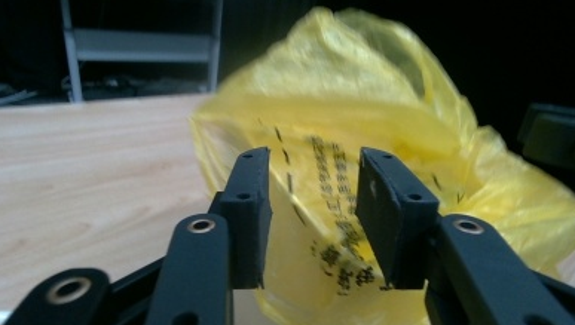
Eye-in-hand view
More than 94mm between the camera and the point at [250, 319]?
yes
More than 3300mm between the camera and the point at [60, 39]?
no
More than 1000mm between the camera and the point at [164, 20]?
yes
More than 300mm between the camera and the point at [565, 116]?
no
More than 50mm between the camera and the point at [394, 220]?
yes
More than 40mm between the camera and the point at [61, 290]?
yes
